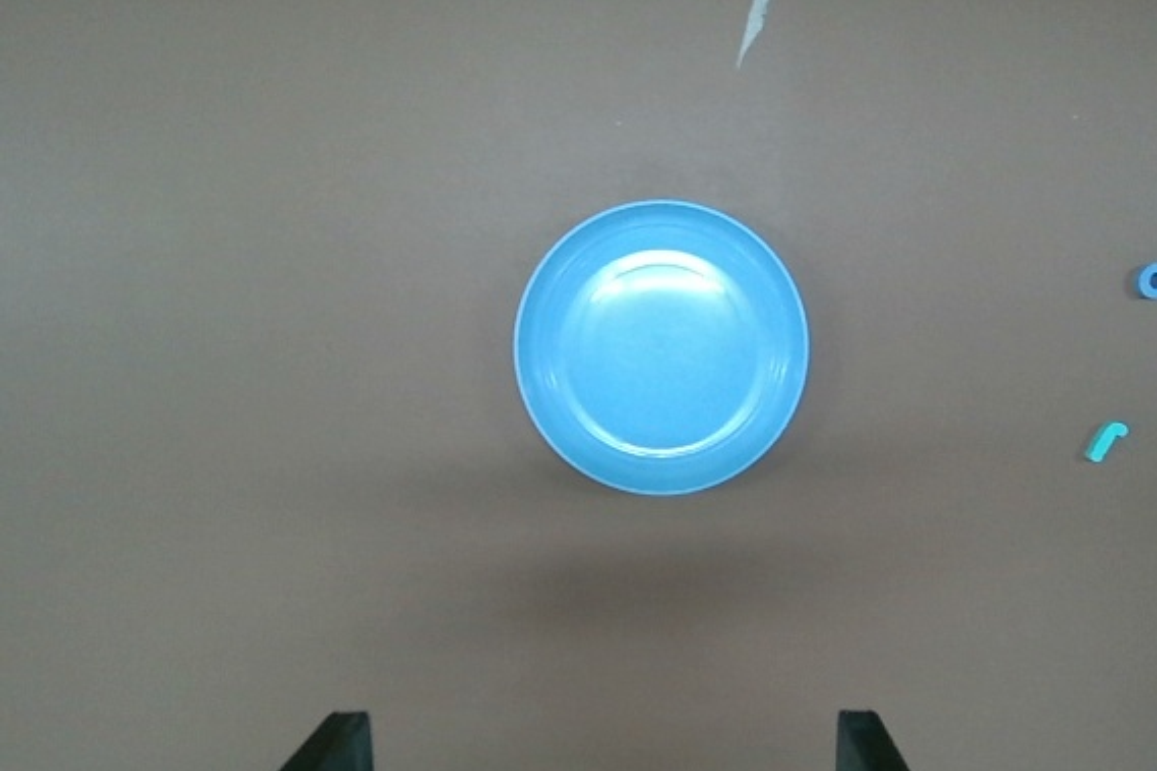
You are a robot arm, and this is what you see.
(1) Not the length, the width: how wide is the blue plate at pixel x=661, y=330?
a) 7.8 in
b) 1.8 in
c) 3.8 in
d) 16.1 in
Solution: a) 7.8 in
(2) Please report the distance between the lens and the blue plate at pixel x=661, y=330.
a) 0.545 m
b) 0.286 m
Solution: a) 0.545 m
